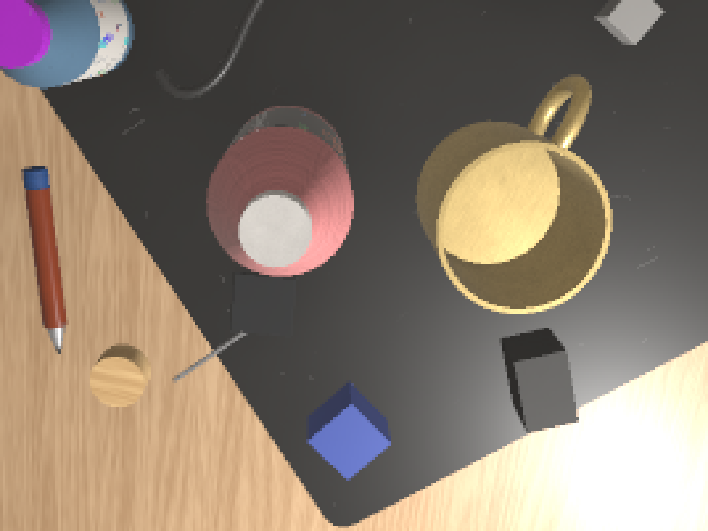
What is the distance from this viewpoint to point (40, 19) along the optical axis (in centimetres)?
39.9

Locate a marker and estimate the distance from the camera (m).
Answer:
(46, 252), 0.556 m

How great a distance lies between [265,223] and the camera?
1.244ft

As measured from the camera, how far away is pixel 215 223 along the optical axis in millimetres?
430

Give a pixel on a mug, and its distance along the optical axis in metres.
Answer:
[516,207], 0.572 metres

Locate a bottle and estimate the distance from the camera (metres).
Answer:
[276, 175], 0.404 metres

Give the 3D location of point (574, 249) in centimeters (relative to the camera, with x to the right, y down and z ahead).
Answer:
(12.3, -0.8, 51.9)

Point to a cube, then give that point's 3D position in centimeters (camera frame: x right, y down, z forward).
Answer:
(347,431), at (-0.4, 10.4, 56.9)

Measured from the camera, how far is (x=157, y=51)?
544mm

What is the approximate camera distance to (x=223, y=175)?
0.423 m

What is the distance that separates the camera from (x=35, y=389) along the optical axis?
59.3 centimetres

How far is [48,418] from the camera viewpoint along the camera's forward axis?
598mm

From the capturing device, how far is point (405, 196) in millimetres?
571
